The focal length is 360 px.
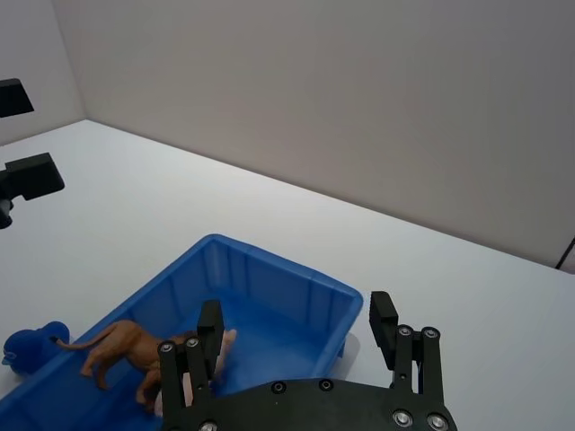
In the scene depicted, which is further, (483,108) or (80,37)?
(80,37)

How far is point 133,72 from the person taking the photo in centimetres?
68.2

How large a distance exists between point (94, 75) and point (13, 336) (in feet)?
2.06

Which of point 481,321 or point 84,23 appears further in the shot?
point 84,23

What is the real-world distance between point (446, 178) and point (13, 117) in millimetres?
809

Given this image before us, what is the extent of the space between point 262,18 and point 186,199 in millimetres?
291

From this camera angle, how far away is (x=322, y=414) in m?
0.10

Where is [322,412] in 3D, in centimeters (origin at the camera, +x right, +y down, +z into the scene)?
(1.1, 5.8, 10.3)

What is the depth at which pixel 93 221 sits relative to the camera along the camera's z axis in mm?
516

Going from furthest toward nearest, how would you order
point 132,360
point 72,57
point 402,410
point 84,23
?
point 72,57 > point 84,23 > point 132,360 > point 402,410

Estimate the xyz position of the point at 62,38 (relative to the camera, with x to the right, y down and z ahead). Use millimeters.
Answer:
(-471, -374, 737)

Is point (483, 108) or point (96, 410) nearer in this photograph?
point (96, 410)

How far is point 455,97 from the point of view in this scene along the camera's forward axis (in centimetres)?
41.8

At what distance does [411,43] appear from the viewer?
41.6 centimetres

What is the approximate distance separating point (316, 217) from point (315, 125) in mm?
140

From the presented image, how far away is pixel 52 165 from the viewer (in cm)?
16.5

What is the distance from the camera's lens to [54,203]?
0.55 metres

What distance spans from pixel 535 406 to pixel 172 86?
0.68m

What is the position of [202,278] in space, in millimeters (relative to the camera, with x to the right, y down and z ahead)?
(-90, 68, 380)

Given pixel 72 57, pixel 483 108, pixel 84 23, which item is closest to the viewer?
pixel 483 108

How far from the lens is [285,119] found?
559 mm

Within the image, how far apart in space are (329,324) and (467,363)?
0.454 ft

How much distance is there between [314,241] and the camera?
48.4 cm
